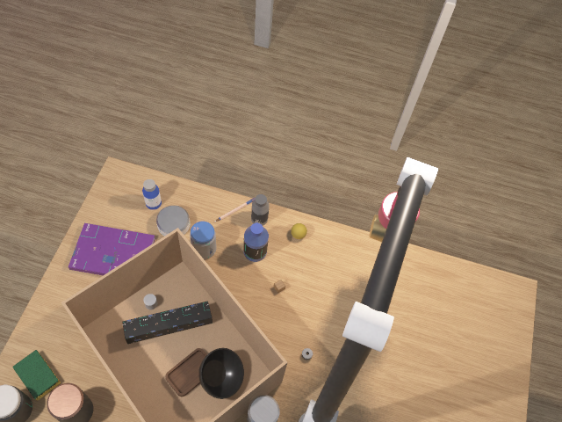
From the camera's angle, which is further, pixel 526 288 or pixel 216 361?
pixel 526 288

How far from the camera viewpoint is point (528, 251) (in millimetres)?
2396

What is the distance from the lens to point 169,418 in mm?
1339

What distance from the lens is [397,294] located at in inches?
60.16

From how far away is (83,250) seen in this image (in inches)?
59.54

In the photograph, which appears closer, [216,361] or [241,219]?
[216,361]

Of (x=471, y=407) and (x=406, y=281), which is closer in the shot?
(x=471, y=407)

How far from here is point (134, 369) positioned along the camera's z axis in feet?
4.550

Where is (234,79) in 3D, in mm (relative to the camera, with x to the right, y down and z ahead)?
(-215, -600, 2735)

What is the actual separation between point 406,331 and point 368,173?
1144mm

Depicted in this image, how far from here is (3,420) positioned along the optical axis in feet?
4.086

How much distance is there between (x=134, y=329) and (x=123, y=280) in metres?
0.116

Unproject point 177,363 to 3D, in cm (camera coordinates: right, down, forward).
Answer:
(-24.1, 35.6, 140.1)

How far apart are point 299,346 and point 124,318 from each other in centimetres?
42.9

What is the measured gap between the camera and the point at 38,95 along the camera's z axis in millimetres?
2614

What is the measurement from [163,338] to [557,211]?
1.814m

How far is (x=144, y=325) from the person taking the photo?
55.06 inches
